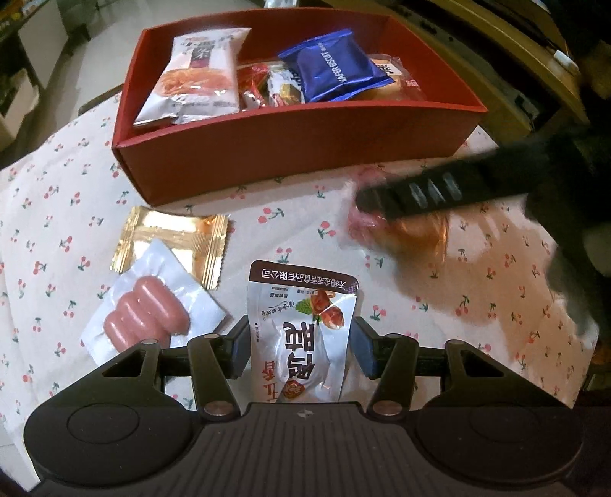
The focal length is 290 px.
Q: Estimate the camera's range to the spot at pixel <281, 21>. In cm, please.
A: 23 centimeters
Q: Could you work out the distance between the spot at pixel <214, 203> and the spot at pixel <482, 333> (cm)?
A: 23 centimeters
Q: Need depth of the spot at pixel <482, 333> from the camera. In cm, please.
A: 19 centimeters
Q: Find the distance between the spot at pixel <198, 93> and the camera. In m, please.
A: 0.15 meters
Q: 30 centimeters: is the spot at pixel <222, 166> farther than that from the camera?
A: no
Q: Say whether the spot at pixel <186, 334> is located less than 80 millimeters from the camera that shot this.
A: no
